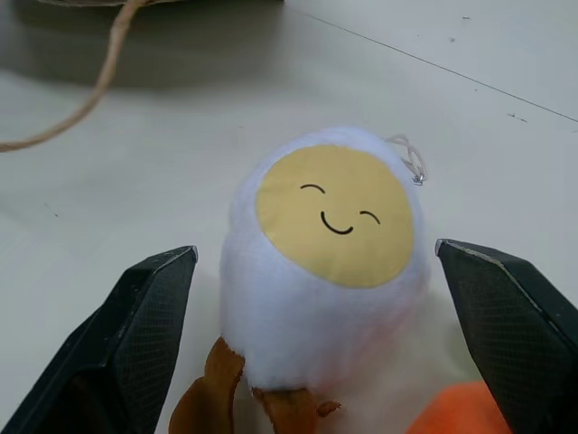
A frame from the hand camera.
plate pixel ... not in the image
